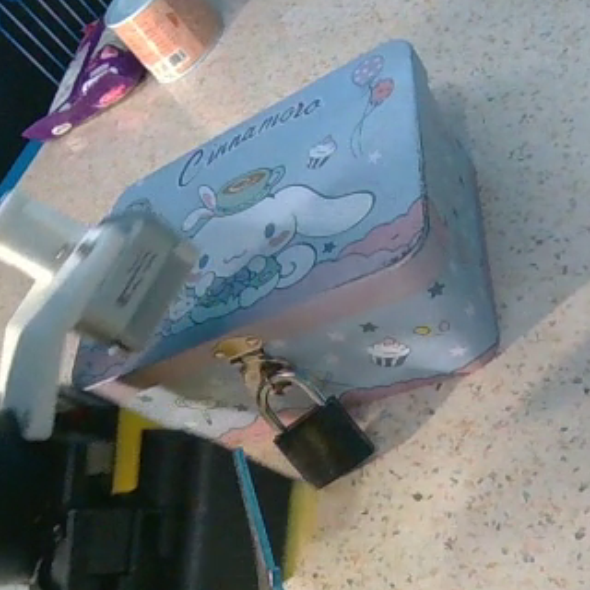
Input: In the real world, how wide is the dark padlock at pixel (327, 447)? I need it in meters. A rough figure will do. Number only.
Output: 0.03
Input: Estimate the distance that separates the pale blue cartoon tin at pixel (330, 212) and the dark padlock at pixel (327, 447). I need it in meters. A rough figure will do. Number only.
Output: 0.08
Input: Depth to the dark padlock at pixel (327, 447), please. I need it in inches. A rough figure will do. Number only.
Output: 10
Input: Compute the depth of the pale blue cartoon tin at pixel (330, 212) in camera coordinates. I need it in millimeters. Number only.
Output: 252
